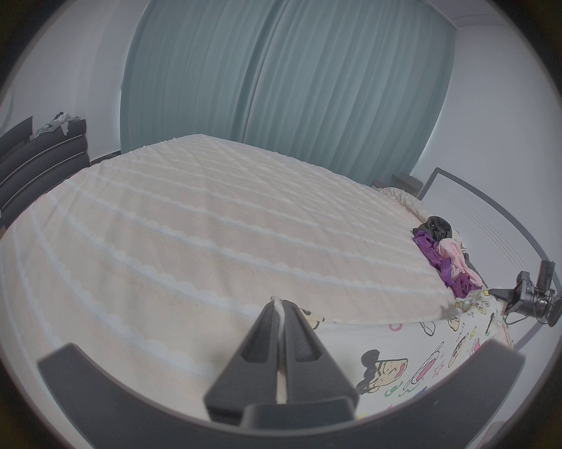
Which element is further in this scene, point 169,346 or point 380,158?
point 380,158

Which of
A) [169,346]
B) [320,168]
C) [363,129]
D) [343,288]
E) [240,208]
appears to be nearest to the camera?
[169,346]

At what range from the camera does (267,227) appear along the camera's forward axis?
0.985 ft

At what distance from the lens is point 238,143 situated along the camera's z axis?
898 mm

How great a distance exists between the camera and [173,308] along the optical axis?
134mm

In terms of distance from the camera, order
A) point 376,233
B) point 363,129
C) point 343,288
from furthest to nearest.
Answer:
1. point 363,129
2. point 376,233
3. point 343,288

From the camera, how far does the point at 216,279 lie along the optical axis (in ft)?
0.596

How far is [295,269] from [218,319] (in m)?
0.135

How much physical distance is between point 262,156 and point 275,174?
248 mm

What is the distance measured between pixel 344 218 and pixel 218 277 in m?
0.389

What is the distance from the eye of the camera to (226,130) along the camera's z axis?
1.143 m

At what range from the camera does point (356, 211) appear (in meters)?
0.527

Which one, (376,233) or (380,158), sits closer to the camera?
(376,233)

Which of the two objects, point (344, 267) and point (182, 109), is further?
point (182, 109)

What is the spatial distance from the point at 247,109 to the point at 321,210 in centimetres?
115.0

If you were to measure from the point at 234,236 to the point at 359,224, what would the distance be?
1.260ft

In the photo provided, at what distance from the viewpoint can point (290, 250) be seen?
0.875 feet

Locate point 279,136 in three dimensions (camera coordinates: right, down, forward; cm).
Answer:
(-0.7, -74.6, 117.4)

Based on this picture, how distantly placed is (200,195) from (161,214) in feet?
0.343

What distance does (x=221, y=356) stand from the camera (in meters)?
0.114

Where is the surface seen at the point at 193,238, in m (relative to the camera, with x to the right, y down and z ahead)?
(-0.137, 0.022, 0.221)

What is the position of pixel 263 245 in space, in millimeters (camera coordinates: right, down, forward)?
(-29, 36, 257)

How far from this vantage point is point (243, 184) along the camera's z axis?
42.6cm
